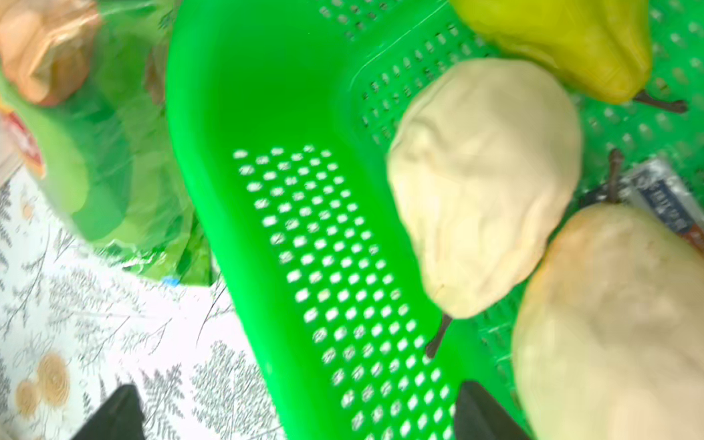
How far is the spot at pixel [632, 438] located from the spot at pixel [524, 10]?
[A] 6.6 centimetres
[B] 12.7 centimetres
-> [B] 12.7 centimetres
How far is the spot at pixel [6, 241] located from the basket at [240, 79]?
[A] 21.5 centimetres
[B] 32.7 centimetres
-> [B] 32.7 centimetres
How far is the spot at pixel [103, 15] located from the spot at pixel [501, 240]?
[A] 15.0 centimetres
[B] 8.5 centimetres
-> [A] 15.0 centimetres
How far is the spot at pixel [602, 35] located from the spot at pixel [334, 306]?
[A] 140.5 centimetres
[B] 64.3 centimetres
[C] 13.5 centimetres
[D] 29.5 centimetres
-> [C] 13.5 centimetres
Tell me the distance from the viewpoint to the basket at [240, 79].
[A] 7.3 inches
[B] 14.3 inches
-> [A] 7.3 inches
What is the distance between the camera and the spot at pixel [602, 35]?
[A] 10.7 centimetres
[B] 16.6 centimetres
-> [B] 16.6 centimetres
